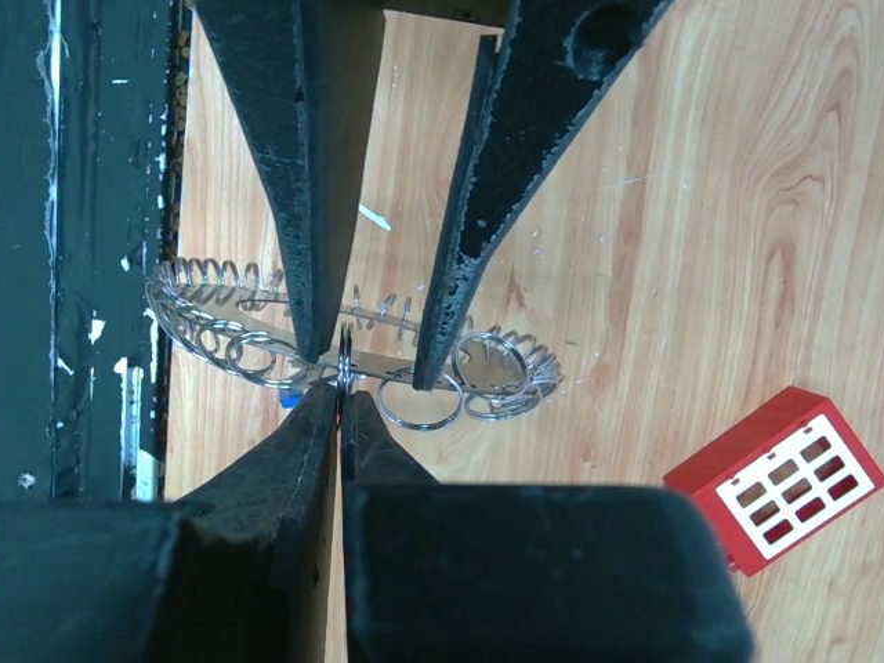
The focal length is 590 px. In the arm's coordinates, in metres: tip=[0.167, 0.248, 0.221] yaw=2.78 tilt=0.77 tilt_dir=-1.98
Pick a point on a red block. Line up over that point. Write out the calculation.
Red block: at (786, 470)
Where the gripper would land: (343, 319)
Error right in the image ~ 0.250 m
Error up in the image ~ -0.084 m
Image right, in the arm's axes = (cos(yaw), sin(yaw)) = (cos(2.78), sin(2.78)) = (-0.935, 0.354)
Image up, in the arm's axes = (-sin(yaw), cos(yaw)) = (-0.354, -0.935)
Move = error right * image right + error up * image up = 0.250 * (-0.935, 0.354) + (-0.084) * (-0.354, -0.935) = (-0.204, 0.167) m
Target = tip + move = (0.167, 0.248) + (-0.204, 0.167) = (-0.037, 0.415) m
Distance to move = sqrt((-0.204)**2 + 0.167**2) = 0.264 m
Lined up already (within 0.02 m)? 0.264 >= 0.02, so no
